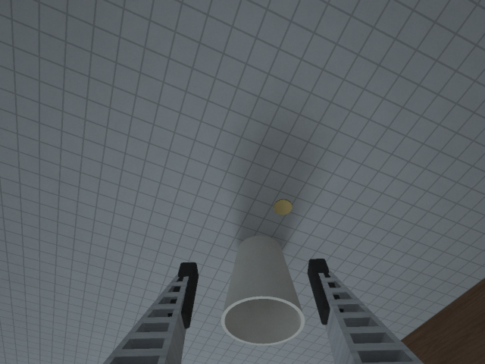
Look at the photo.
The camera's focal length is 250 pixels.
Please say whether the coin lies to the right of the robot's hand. Yes
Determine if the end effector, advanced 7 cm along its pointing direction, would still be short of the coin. Yes
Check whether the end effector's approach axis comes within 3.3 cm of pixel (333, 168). No
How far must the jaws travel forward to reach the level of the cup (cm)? 4.1 cm
